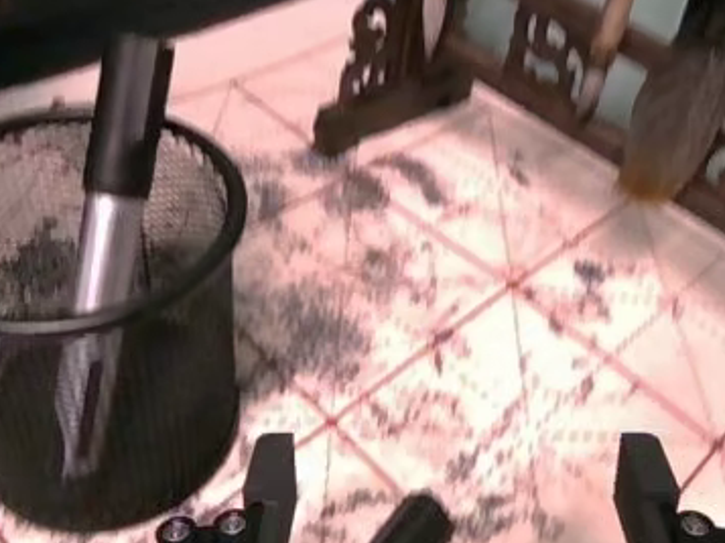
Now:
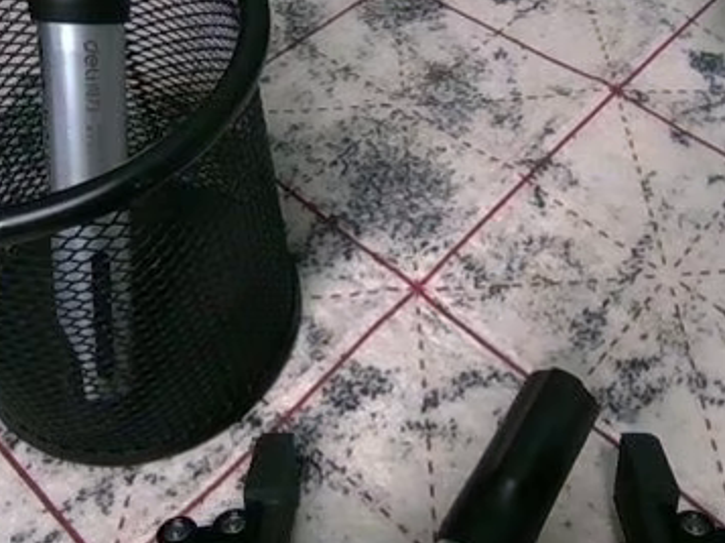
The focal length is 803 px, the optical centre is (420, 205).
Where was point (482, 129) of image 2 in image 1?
[402, 302]
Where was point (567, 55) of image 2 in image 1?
[479, 252]
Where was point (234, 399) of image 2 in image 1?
[175, 490]
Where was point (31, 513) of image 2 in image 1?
out of view
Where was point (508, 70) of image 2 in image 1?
[430, 258]
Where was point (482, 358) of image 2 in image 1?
[374, 481]
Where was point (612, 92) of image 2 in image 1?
[509, 285]
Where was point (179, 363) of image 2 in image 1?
[141, 449]
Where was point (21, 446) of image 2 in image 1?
out of view
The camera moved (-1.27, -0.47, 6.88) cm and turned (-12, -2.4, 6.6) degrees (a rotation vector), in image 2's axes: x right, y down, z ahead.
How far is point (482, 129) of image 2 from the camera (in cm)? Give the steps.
In image 1: (402, 302)
Lens distortion: small
Without the rotation = (402, 302) rotated by (12, 2.4, -6.6) degrees = (437, 133)
Disparity in x = 437 - 482 = -45 px
Pixels from centre = 437 - 420 = 17 px
Depth = (focal length · move right - pixels from centre · move ahead) / disparity = (803 · (-1.27) - 17 · 6.88) / (-45) = (-1019.81 - 116.96) / (-45) = -1136.77 / (-45) = 25.3 cm
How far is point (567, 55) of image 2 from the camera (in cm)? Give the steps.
In image 1: (479, 252)
Lens distortion: small
Without the rotation = (479, 252) rotated by (12, 2.4, -6.6) degrees = (509, 74)
Disparity in x = 509 - 567 = -58 px
Pixels from centre = 509 - 420 = 89 px
Depth = (focal length · move right - pixels from centre · move ahead) / disparity = (803 · (-1.27) - 89 · 6.88) / (-58) = (-1019.81 - 612.32) / (-58) = -1632.13 / (-58) = 28.1 cm
